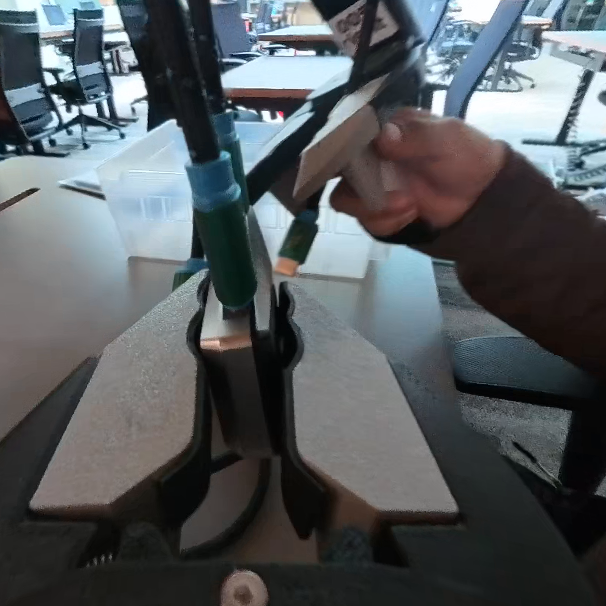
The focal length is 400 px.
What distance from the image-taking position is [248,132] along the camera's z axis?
53.9cm

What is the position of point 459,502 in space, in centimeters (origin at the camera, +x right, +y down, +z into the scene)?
(2.4, 3.2, 6.8)

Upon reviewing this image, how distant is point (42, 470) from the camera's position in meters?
0.062

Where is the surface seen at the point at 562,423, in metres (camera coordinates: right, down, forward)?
(0.731, 0.358, 1.276)

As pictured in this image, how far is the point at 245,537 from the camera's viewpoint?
20.7cm

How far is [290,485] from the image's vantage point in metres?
0.074

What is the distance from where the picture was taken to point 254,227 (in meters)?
0.148

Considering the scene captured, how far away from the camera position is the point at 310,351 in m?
0.097

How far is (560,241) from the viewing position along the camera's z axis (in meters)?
0.309

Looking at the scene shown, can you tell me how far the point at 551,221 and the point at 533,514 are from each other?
282 mm

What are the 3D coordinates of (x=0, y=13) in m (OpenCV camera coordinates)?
(-1.585, -1.493, 1.929)

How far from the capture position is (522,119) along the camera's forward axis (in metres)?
4.270

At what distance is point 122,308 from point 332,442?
0.338m

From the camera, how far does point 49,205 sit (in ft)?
1.799

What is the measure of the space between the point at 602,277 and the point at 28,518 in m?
0.367
